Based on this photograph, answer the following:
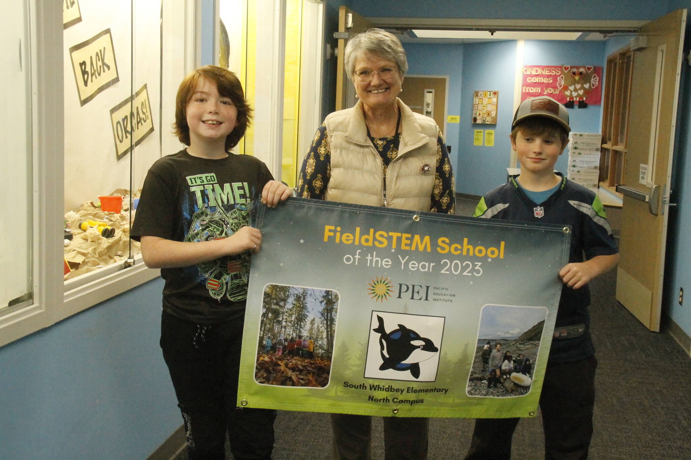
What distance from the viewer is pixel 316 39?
4434 millimetres

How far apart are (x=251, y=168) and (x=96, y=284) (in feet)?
2.27

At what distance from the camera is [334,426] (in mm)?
1758

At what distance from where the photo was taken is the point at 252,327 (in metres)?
1.45

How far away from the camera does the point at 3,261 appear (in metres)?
1.59

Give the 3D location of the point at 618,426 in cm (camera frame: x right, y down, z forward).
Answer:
(124, 90, 284)

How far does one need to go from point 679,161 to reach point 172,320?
13.1ft

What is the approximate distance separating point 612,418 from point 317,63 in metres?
2.98

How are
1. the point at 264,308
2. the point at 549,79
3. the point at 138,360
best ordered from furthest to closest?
the point at 549,79
the point at 138,360
the point at 264,308

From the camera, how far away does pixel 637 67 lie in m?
4.90

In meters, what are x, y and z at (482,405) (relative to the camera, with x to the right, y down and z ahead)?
(0.34, 0.43, 1.53)

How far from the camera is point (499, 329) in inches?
58.5

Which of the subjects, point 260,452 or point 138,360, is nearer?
point 260,452

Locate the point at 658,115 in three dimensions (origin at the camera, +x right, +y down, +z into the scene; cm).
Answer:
(218, -80, 436)

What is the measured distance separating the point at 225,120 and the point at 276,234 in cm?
33

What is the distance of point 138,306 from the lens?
220 centimetres

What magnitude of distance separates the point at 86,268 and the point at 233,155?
28.3 inches

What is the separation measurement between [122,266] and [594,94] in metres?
8.96

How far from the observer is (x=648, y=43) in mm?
4574

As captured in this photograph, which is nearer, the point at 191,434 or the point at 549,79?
the point at 191,434

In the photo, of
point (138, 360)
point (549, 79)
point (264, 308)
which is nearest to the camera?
point (264, 308)

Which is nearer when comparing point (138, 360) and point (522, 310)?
point (522, 310)

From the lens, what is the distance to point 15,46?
1.54 metres
